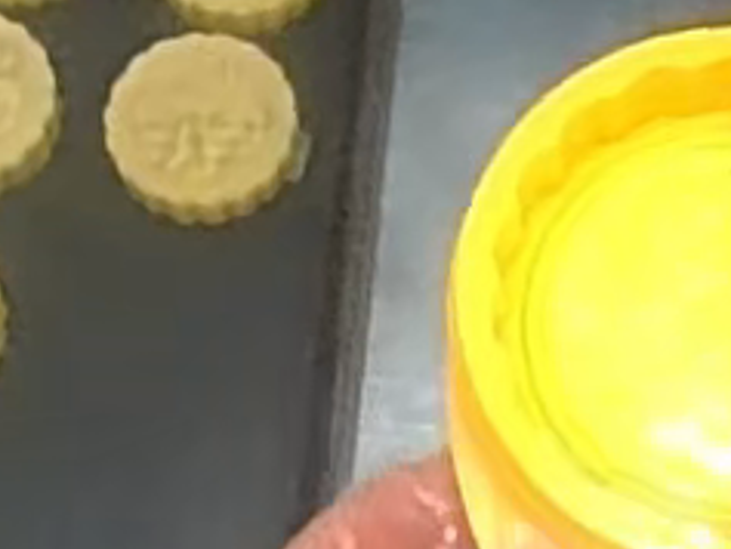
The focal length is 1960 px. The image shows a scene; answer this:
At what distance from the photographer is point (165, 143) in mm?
706

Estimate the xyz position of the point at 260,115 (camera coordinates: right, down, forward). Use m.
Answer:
(-0.038, -0.057, 0.706)

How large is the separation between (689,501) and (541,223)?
47 millimetres

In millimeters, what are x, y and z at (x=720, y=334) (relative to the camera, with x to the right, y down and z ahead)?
(54, 9, 303)

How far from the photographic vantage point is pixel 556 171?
30.1cm

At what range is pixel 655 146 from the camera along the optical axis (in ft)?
1.009

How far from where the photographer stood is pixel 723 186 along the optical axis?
0.307 m

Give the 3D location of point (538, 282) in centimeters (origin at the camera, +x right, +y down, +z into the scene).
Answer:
(2.7, 0.1, 30.4)

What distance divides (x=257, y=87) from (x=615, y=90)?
0.422 meters

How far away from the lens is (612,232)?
306mm

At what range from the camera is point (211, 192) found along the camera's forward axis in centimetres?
70.4

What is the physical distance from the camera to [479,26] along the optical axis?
0.759 metres

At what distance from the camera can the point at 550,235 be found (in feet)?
1.004

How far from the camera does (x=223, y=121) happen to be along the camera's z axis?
708 millimetres
